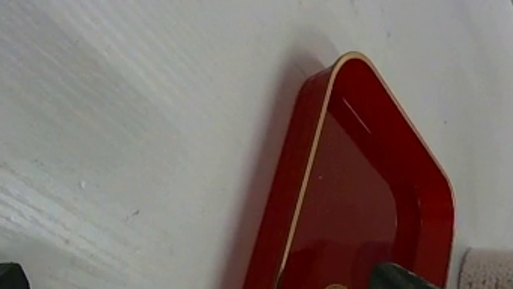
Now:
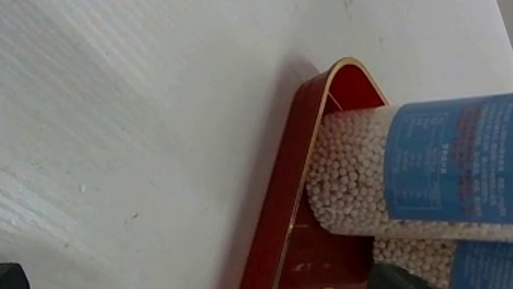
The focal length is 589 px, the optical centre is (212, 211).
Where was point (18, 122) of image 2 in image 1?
[17, 119]
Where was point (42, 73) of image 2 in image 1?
[41, 70]
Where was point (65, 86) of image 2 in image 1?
[64, 83]
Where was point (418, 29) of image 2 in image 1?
[427, 23]
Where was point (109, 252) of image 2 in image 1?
[109, 248]
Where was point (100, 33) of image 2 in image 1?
[99, 30]
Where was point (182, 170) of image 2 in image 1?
[184, 167]
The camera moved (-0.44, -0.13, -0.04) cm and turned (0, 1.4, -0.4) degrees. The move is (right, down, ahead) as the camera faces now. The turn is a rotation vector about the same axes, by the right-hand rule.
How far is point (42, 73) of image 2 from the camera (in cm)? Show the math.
In image 1: (41, 70)
Lens distortion: small
With the camera's turn undone = (41, 70) rotated by (0, -1.4, 0.4) degrees = (26, 68)
Shift in x = 26 - 42 = -16 px
Pixels from centre = 26 - 212 = -186 px
Depth = (focal length * move right - pixels from centre * move ahead) / shift = (589 * (-0.44) - (-186) * (-0.04)) / (-16) = (-259.16 - 7.44) / (-16) = -266.6 / (-16) = 16.7 cm
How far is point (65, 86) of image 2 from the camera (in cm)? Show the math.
In image 1: (64, 83)
Lens distortion: small
With the camera's turn undone = (64, 83) rotated by (0, -1.4, 0.4) degrees = (50, 81)
Shift in x = 50 - 65 = -15 px
Pixels from centre = 50 - 212 = -162 px
Depth = (focal length * move right - pixels from centre * move ahead) / shift = (589 * (-0.44) - (-162) * (-0.04)) / (-15) = (-259.16 - 6.48) / (-15) = -265.64 / (-15) = 17.7 cm
